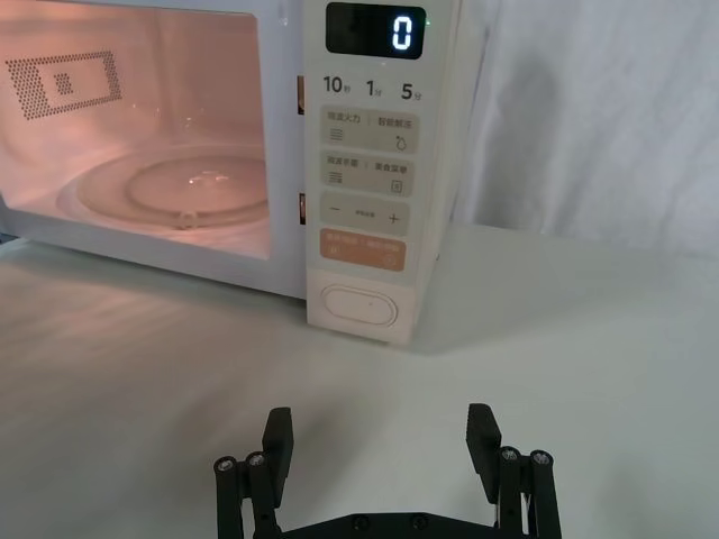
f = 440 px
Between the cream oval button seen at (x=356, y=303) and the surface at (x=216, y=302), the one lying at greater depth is the surface at (x=216, y=302).
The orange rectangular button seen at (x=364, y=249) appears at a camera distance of 0.295 metres.
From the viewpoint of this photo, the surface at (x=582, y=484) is 0.256 metres away.
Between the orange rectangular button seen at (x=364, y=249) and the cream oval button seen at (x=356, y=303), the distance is 0.046 metres.
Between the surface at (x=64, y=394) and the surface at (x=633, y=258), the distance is 0.550 metres.
